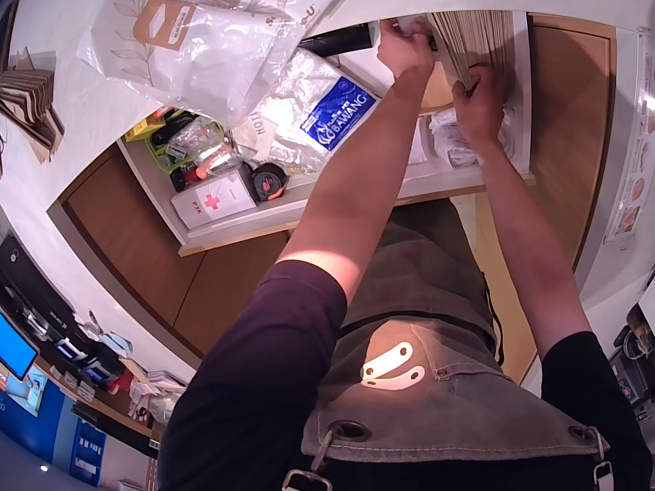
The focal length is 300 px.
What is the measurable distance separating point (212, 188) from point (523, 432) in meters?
0.70

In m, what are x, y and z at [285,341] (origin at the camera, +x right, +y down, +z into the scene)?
(-0.029, 0.062, 0.187)

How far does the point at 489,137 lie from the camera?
0.38 m

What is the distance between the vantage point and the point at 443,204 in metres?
0.61

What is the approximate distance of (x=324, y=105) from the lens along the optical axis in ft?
1.70

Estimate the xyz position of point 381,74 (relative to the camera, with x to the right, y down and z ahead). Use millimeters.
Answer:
(92, -339, 509)

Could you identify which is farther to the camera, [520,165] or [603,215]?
[520,165]

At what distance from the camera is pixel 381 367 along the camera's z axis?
0.928 ft

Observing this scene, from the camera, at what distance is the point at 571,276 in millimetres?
261

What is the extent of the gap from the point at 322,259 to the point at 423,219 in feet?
1.34

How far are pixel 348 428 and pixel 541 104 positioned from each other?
1.976 ft

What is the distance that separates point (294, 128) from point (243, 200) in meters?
0.21

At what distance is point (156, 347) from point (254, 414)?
0.53 metres

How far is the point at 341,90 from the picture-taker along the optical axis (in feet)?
1.62

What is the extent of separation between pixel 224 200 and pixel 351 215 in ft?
1.60

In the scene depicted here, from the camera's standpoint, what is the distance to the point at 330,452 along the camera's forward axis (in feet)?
0.45

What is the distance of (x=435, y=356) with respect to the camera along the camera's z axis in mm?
247

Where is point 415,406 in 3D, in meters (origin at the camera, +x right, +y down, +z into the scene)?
(0.062, 0.123, 0.193)

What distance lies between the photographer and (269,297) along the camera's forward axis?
0.21 meters
